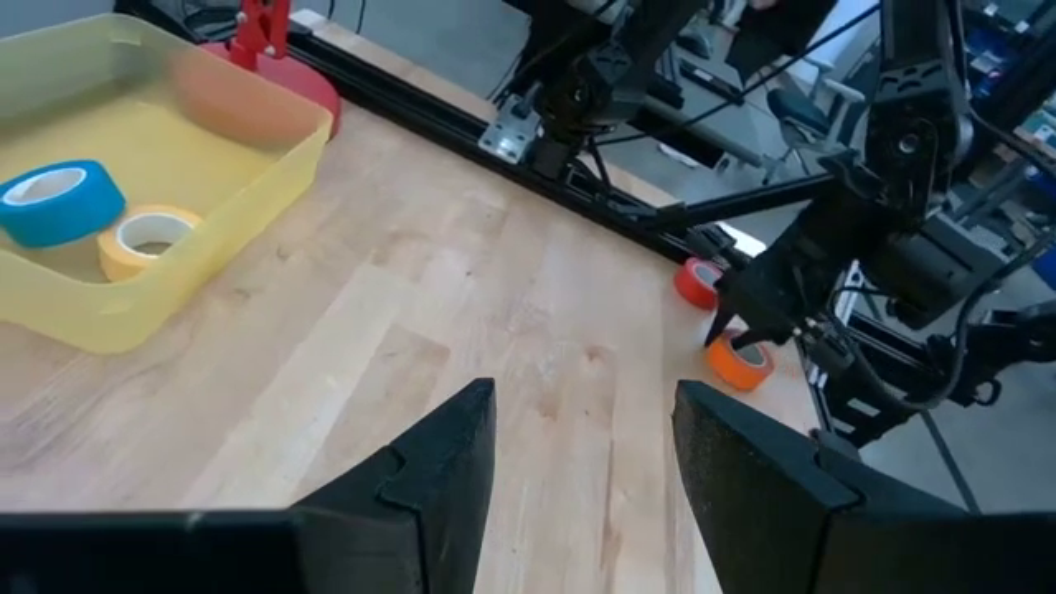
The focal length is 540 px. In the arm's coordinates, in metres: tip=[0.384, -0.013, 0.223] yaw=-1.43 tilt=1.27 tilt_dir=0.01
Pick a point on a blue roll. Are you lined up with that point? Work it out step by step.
Blue roll: pixel (60, 200)
Spot straight below the gripper: below the picture
Error right in the picture ≈ -0.233 m
Error up in the picture ≈ 0.199 m
Picture right, in the arm's axes = (cos(yaw), sin(yaw)) = (cos(-1.43), sin(-1.43)) = (0.140, -0.990)
Picture up, in the arm's axes = (-sin(yaw), cos(yaw)) = (0.990, 0.140)
Move = error right × picture right + error up × picture up = -0.233 × (0.140, -0.990) + 0.199 × (0.990, 0.140) = (0.164, 0.259) m
Target = tip + move = (0.384, -0.013) + (0.164, 0.259) = (0.548, 0.246) m
Length of the move = √(0.164² + 0.259²) = 0.307 m
Lined up (within 0.02 m)? 0.307 ≥ 0.02, so no
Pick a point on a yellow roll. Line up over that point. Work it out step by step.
Yellow roll: pixel (152, 225)
Spot straight below the gripper: below the picture
Error right in the picture ≈ -0.200 m
Error up in the picture ≈ 0.228 m
Picture right, in the arm's axes = (cos(yaw), sin(yaw)) = (cos(-1.43), sin(-1.43)) = (0.140, -0.990)
Picture up, in the arm's axes = (-sin(yaw), cos(yaw)) = (0.990, 0.140)
Move = error right × picture right + error up × picture up = -0.200 × (0.140, -0.990) + 0.228 × (0.990, 0.140) = (0.198, 0.230) m
Target = tip + move = (0.384, -0.013) + (0.198, 0.230) = (0.582, 0.217) m
Length of the move = √(0.198² + 0.230²) = 0.303 m
Lined up already (within 0.02 m)? 0.303 ≥ 0.02, so no
